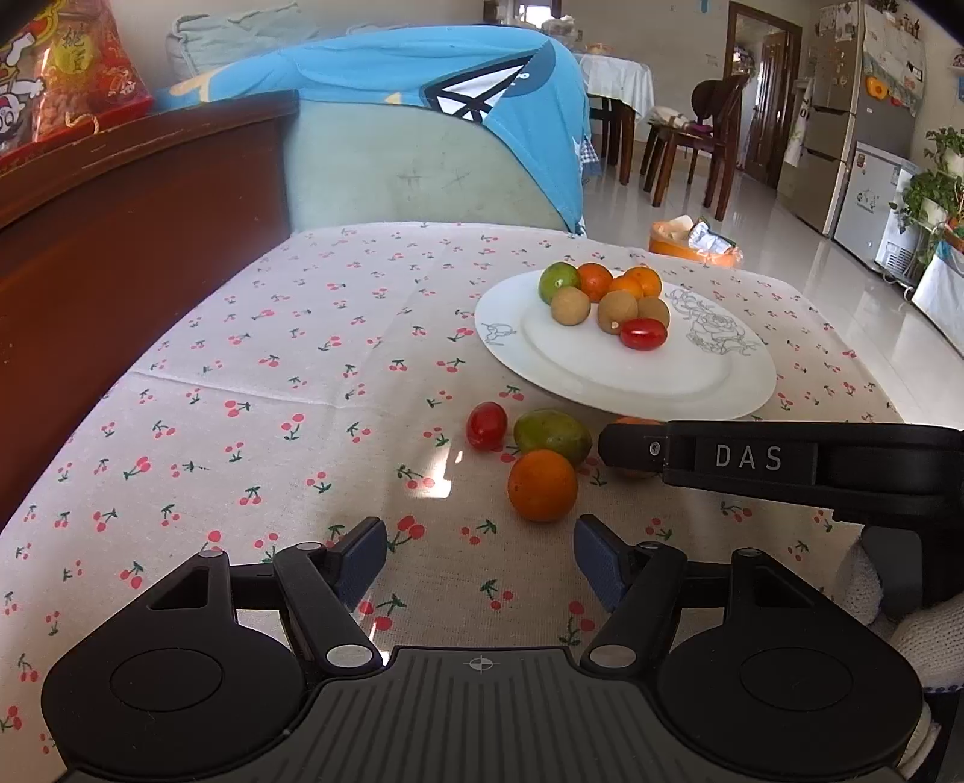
To bring the small orange at [543, 488] to the white plate at [714, 371], should the robot move it toward the left or the right side of the image? Answer in JSON.
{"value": "right"}
Based on the image, is the small orange at [543, 488] less than 1.6 cm across? Answer in JSON.
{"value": false}
Which is it for the white plate at [714, 371] to reach the small orange at [543, 488]: farther from the camera, or closer to it? Answer in JSON.
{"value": "closer"}
